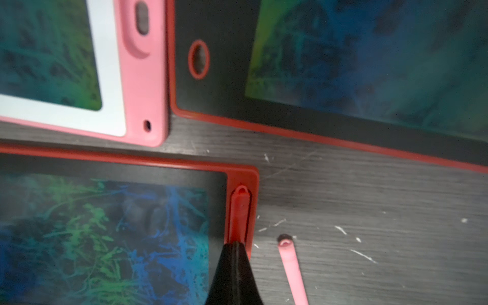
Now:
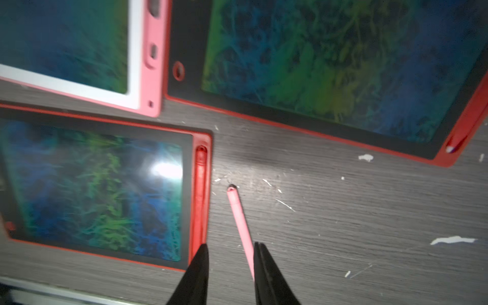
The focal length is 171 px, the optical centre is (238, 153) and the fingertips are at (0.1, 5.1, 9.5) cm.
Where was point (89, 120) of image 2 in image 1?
[43, 157]
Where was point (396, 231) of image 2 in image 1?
out of view
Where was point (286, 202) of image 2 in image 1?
[365, 253]
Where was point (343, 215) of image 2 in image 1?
[448, 264]
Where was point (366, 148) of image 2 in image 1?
out of view
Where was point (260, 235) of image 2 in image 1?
[319, 289]
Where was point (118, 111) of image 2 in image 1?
[89, 139]
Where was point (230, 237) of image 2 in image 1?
[276, 291]
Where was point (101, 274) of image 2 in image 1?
out of view
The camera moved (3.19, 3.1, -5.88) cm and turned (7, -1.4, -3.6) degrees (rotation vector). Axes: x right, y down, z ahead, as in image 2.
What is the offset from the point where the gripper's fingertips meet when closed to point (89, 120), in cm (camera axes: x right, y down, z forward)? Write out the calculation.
Match in image 1: (43, 157)
Lens distortion: small
Corrected for the turn = (43, 157) rotated by (-7, 1.4, 3.6) degrees = (51, 166)
Disparity in y = 166 - 120 = 46 px
Pixels from centre = 166 - 153 = 13 px
Depth = (focal length * move down - pixels from centre * move ahead) / disparity = (171 * 3.1 - 13 * (-5.88)) / 46 = (530.1 - (-76.44)) / 46 = 606.54 / 46 = 13.2 cm
Right of the camera ~ -11.5 cm
Down from the camera ~ -2.3 cm
Offset = (right, down, depth) - fingertips = (-11.5, -2.3, 13.2) - (0.1, 5.1, 9.5) = (-11.6, -7.4, 3.7) cm
Between the fingers? no
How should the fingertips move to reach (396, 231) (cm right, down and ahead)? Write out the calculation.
Match in image 1: out of view, so can't triangulate
Depth ~ 14.9 cm
Right of the camera ~ 13.9 cm
Down from the camera ~ 6.4 cm
Offset = (right, down, depth) - fingertips = (13.9, 6.4, 14.9) - (0.1, 5.1, 9.5) = (13.8, 1.3, 5.4) cm
Between the fingers? no
